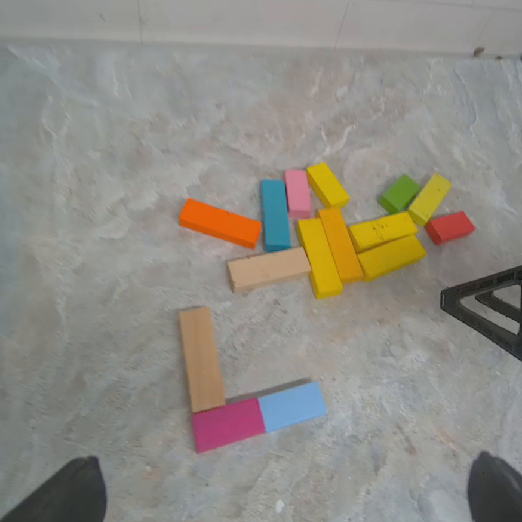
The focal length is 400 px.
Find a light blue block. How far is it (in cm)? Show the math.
Pixel: (292, 404)
Edges: (263, 415), (323, 397)
Apparent size = √((323 - 263)² + (415 - 397)²) = 63 px
Physical size ≈ 5.6 cm
Depth = focal length × physical size / apparent size = 400 × 5.6 / 63 = 35.6 cm
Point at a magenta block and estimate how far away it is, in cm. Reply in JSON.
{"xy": [226, 424], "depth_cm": 33.6}
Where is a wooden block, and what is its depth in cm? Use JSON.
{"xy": [201, 359], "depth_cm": 35.8}
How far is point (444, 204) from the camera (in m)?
0.543
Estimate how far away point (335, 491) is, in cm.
34.1
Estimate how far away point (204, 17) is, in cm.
58.2
